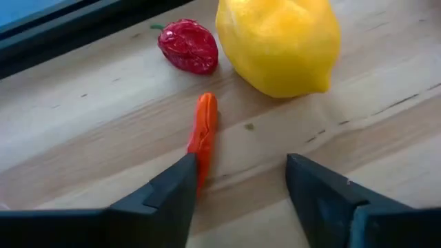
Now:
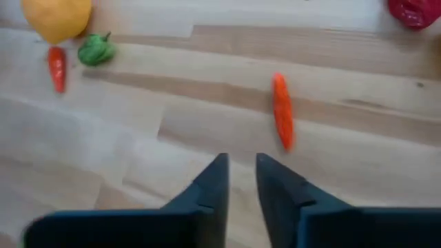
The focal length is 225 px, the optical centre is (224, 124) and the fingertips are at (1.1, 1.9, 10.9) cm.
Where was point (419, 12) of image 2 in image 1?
[197, 57]
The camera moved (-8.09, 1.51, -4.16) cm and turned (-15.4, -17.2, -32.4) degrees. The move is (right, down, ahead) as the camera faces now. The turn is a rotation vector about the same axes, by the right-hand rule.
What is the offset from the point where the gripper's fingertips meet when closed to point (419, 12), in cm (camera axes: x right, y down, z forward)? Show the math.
Match in image 1: (197, 57)
Lens distortion: small
With the camera's turn undone = (197, 57) rotated by (15.4, 17.2, 32.4) degrees = (329, -2)
Parallax in x = 329 - 419 = -90 px
Pixels from centre = 329 - 224 = 105 px
Depth = (focal length * move right - pixels from centre * move ahead) / parallax = (225 * (-8.09) - 105 * (-4.16)) / (-90) = (-1820.25 - (-436.8)) / (-90) = -1383.45 / (-90) = 15.4 cm
Right of the camera ≈ 13.6 cm
Down from the camera ≈ -7.9 cm
Offset = (right, down, depth) - fingertips = (13.6, -7.9, 15.4) - (1.1, 1.9, 10.9) = (12.5, -9.8, 4.5) cm
If I closed now, would that point be between the fingertips? no
